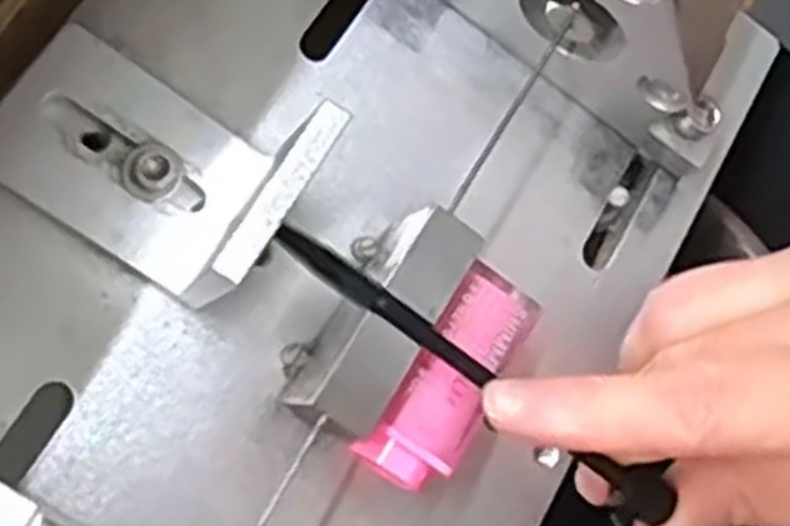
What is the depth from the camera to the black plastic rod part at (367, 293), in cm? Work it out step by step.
Opposite edges: (283, 222), (669, 520)
True size parallel to the image plane ≈ 10.0 cm
Size in the image = √((669 − 283)² + (520 − 222)²) = 488 px
Focal length ≈ 1030 px
Depth = focal length × true size / size in the image = 1030 × 10.0 / 488 = 21.1 cm
